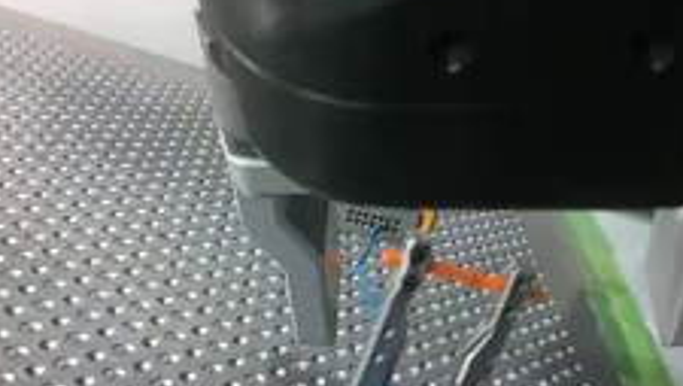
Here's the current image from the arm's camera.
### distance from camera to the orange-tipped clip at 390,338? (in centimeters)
21.1 centimetres

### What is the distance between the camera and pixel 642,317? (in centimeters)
63.4 centimetres

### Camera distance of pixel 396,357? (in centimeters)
21.6 centimetres

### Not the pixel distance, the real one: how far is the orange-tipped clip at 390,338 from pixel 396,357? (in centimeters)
0.8 centimetres

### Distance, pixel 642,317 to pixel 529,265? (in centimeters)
8.8 centimetres

